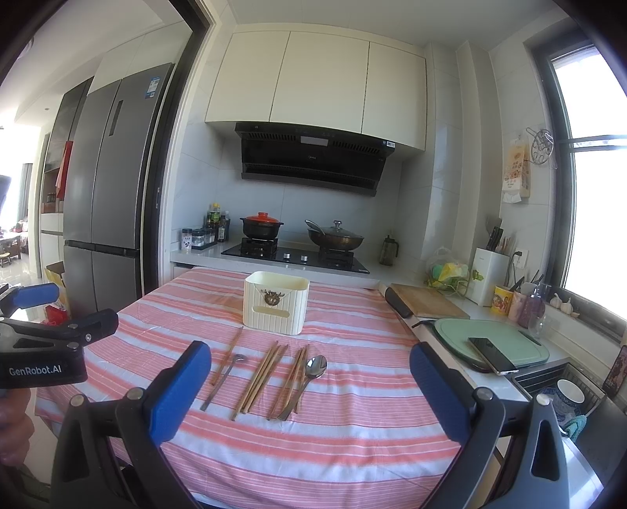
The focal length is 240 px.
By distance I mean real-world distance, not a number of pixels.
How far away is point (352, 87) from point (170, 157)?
1.022 m

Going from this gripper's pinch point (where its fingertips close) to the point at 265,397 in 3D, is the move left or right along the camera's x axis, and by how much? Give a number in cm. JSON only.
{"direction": "left", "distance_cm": 7.8}

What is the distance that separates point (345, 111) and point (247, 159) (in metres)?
0.665

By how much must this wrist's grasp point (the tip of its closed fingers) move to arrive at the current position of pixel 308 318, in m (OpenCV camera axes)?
(-0.003, 0.106, 0.583)

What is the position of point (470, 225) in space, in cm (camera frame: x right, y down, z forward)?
(79.1, -22.2, 97.8)

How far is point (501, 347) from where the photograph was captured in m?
0.460

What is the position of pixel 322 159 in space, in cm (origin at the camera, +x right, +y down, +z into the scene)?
(7.9, -67.3, 134.1)

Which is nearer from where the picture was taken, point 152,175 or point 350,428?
point 350,428

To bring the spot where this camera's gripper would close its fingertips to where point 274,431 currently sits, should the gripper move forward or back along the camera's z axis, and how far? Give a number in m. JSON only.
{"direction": "forward", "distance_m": 0.169}

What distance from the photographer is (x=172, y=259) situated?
1059 millimetres

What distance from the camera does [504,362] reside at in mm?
378

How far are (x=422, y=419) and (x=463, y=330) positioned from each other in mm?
339

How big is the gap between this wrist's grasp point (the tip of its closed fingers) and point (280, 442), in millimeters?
258

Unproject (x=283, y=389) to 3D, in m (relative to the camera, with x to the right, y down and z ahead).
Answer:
(-0.048, 0.216, 0.400)

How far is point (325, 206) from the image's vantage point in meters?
1.568

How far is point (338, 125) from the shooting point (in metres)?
1.102

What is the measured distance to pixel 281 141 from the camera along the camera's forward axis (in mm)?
1264

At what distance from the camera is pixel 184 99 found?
807mm

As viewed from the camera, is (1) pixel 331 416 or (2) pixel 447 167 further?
(2) pixel 447 167

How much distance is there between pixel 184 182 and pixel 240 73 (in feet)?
2.439

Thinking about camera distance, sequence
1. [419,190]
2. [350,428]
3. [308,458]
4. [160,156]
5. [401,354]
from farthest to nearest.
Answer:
[419,190] > [160,156] > [401,354] > [350,428] > [308,458]

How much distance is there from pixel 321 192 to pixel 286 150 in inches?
14.77

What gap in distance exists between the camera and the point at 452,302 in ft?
2.632

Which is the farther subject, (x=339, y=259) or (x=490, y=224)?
(x=339, y=259)

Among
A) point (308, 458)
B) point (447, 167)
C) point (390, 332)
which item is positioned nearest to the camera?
point (308, 458)

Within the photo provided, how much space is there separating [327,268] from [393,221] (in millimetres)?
728

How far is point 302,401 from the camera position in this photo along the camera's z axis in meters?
0.379
